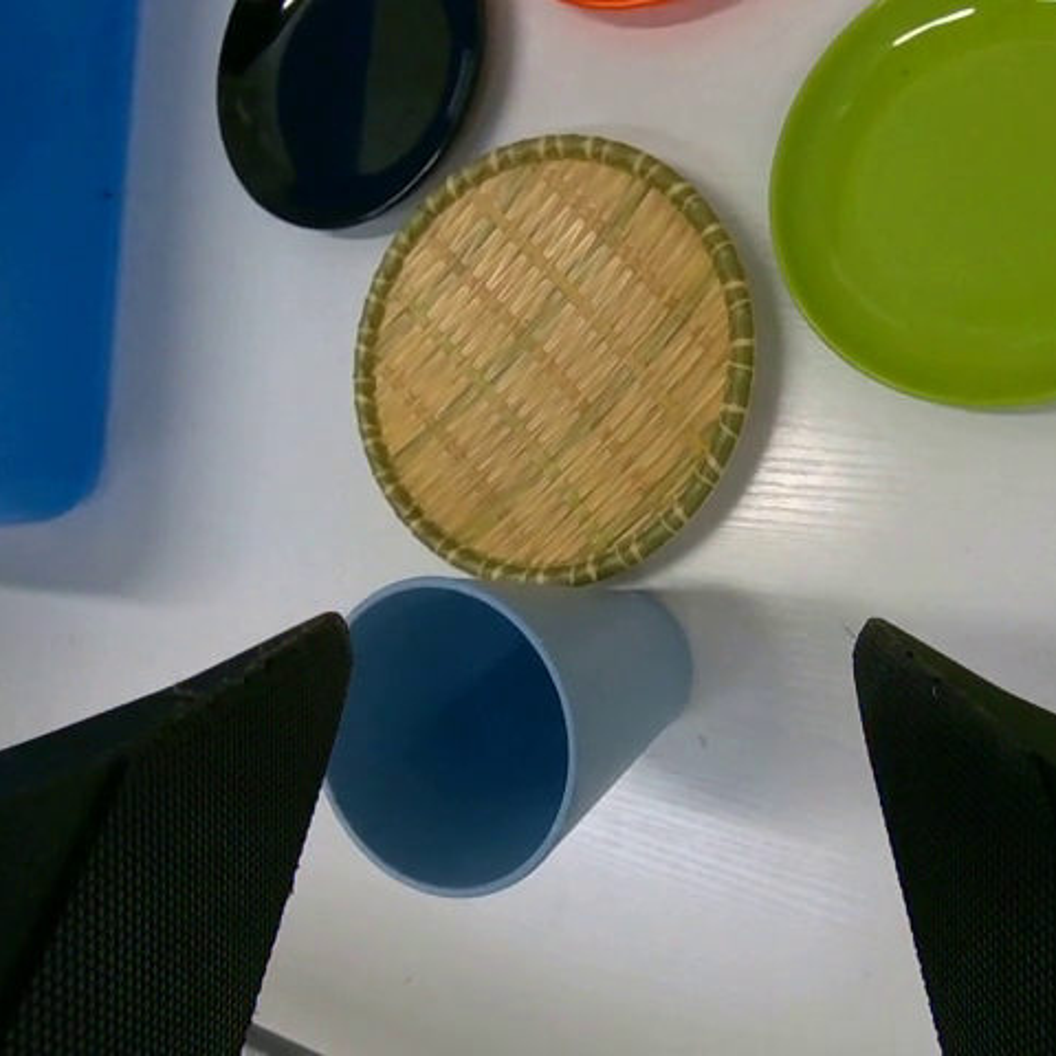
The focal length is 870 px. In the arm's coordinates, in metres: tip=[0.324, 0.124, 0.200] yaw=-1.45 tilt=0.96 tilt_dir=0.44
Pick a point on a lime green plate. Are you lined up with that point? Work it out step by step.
Lime green plate: pixel (1021, 185)
Going straight down, the gripper lands at: (825, 583)
Gap right in the picture ≈ 0.067 m
Gap up in the picture ≈ 0.133 m
Picture right, in the arm's axes = (cos(yaw), sin(yaw)) = (cos(-1.45), sin(-1.45)) = (0.121, -0.993)
Picture up, in the arm's axes = (-sin(yaw), cos(yaw)) = (0.993, 0.121)
Move = gap right · picture right + gap up · picture up = 0.067 · (0.121, -0.993) + 0.133 · (0.993, 0.121) = (0.140, -0.050) m
New position = tip + move = (0.324, 0.124) + (0.140, -0.050) = (0.464, 0.074) m
Length of the move = √(0.140² + (-0.050)²) = 0.149 m
Lined up (within 0.02 m)? 0.149 ≥ 0.02, so no
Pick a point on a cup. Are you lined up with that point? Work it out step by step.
Cup: pixel (504, 702)
Going straight down, the gripper lands at: (825, 583)
Gap right in the picture ≈ -0.108 m
Gap up in the picture ≈ -0.044 m
Picture right, in the arm's axes = (cos(yaw), sin(yaw)) = (cos(-1.45), sin(-1.45)) = (0.121, -0.993)
Picture up, in the arm's axes = (-sin(yaw), cos(yaw)) = (0.993, 0.121)
Move = gap right · picture right + gap up · picture up = -0.108 · (0.121, -0.993) + (-0.044) · (0.993, 0.121) = (-0.057, 0.102) m
New position = tip + move = (0.324, 0.124) + (-0.057, 0.102) = (0.267, 0.226) m
Length of the move = √((-0.057)² + 0.102²) = 0.117 m
Lined up (within 0.02 m)? 0.117 ≥ 0.02, so no
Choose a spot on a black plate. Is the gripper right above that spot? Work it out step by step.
Black plate: pixel (342, 93)
Going straight down, the gripper lands at: (825, 583)
Gap right in the picture ≈ -0.217 m
Gap up in the picture ≈ 0.220 m
Picture right, in the arm's axes = (cos(yaw), sin(yaw)) = (cos(-1.45), sin(-1.45)) = (0.121, -0.993)
Picture up, in the arm's axes = (-sin(yaw), cos(yaw)) = (0.993, 0.121)
Move = gap right · picture right + gap up · picture up = -0.217 · (0.121, -0.993) + 0.220 · (0.993, 0.121) = (0.192, 0.242) m
New position = tip + move = (0.324, 0.124) + (0.192, 0.242) = (0.516, 0.366) m
Length of the move = √(0.192² + 0.242²) = 0.309 m
Lined up (within 0.02 m)? 0.309 ≥ 0.02, so no
